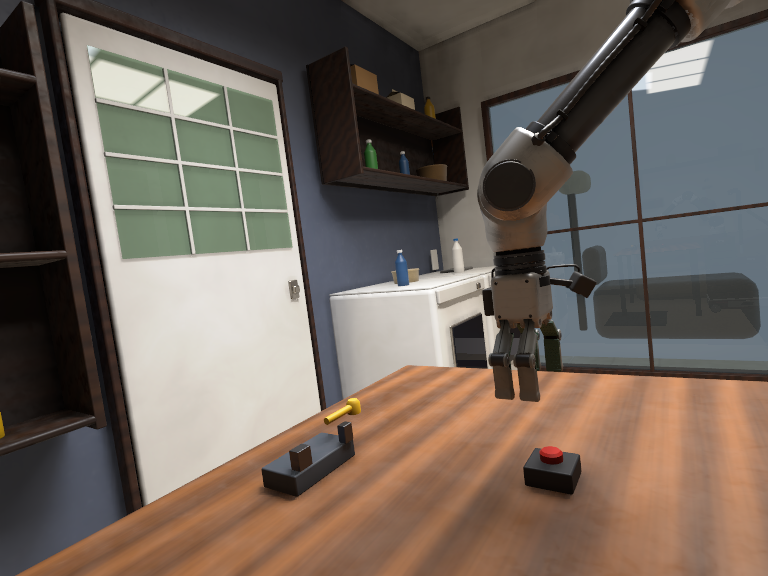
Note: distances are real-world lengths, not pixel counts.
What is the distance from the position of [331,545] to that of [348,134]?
2216 millimetres

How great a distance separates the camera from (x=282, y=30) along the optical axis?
2.418 m

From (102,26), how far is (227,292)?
109.2cm

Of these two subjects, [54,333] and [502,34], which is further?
[502,34]

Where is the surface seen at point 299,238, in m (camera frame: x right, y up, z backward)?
(-0.458, 0.268, -2.330)

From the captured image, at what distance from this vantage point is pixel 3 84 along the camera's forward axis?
120.5 centimetres

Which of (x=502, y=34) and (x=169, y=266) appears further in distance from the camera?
(x=502, y=34)

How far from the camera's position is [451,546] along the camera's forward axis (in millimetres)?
450

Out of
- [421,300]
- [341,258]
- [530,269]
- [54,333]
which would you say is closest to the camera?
[530,269]

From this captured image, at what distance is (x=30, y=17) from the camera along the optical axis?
4.005 ft

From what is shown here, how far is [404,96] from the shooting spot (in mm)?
2951

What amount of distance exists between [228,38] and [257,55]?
0.577 ft

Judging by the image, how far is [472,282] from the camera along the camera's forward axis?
2568mm

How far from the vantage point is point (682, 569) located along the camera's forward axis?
383 millimetres

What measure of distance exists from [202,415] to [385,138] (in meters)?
2.223

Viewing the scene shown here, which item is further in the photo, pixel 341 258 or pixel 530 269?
pixel 341 258

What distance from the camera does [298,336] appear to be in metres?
2.275

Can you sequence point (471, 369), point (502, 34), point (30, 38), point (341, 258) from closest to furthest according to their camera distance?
point (471, 369), point (30, 38), point (341, 258), point (502, 34)

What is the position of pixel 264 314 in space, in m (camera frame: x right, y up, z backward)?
(-0.583, -0.129, -2.099)

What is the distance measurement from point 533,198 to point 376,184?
2523 mm

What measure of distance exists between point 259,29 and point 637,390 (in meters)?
2.429

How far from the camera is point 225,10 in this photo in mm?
2109

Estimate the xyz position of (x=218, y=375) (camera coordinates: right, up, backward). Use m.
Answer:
(-0.721, -0.381, -1.872)
